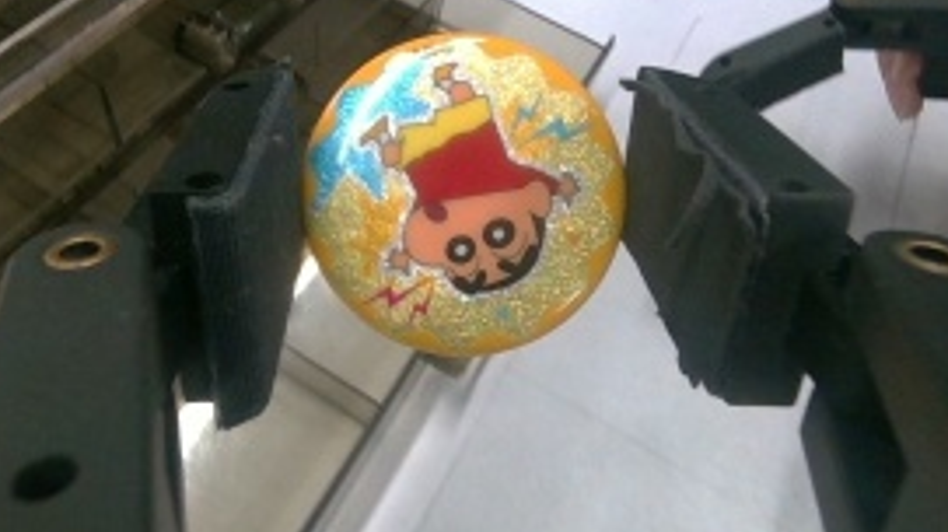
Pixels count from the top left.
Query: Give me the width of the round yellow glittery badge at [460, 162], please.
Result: 0.041 meters
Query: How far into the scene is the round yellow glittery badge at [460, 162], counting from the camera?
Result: 0.093 meters
